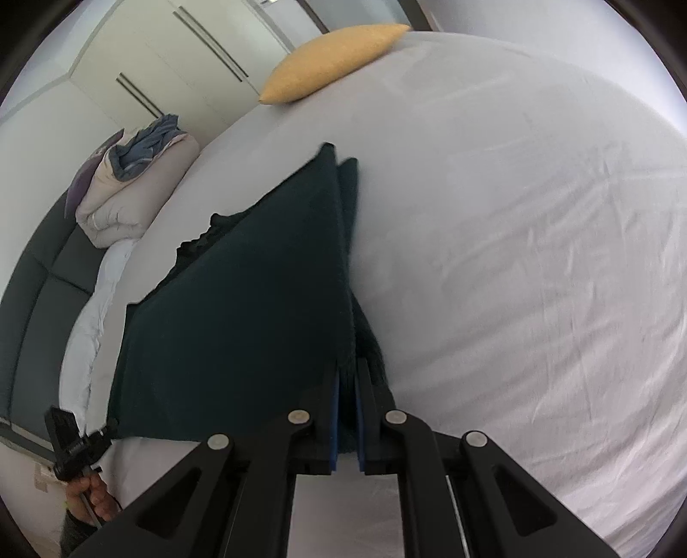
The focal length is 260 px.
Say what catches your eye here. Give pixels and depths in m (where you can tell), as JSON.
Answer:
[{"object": "blue cloth", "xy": [148, 142], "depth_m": 0.818}, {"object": "dark padded headboard", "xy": [39, 301]}]

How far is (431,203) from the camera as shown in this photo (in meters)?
0.165

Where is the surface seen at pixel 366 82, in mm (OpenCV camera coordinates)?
(46, -414, 388)

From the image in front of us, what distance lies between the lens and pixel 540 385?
8.7 centimetres

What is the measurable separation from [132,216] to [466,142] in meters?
1.250

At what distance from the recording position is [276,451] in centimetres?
6.3

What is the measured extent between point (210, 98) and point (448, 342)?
2.207 meters

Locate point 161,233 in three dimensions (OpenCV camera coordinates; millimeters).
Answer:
(-574, -196, 674)

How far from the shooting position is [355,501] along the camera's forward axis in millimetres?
103

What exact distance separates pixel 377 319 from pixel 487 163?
0.139 metres

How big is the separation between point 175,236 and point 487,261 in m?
0.653

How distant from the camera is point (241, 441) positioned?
0.231 feet

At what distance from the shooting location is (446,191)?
163 mm

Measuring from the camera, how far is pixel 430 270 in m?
0.143

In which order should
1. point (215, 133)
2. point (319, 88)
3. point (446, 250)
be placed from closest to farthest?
point (446, 250) → point (319, 88) → point (215, 133)

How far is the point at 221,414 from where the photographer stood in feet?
0.587

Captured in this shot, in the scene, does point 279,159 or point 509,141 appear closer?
point 509,141

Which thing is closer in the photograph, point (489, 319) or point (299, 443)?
point (299, 443)
